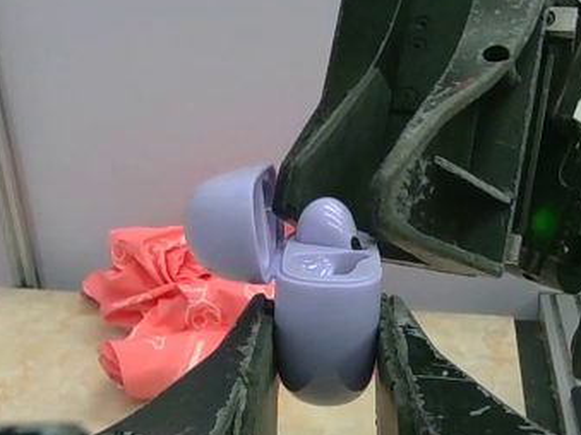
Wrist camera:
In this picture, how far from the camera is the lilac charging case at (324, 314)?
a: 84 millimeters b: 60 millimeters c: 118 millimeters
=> c
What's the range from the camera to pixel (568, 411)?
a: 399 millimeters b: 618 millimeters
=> b
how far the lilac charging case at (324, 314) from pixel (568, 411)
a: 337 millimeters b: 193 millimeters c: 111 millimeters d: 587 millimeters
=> d
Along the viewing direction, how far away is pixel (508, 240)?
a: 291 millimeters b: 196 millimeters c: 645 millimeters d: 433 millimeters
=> b
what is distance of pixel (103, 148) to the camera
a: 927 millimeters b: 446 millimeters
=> a
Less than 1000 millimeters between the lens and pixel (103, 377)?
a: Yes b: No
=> a
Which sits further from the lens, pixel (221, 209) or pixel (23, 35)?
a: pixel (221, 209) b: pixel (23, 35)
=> b
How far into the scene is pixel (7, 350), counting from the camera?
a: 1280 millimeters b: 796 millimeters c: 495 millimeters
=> b
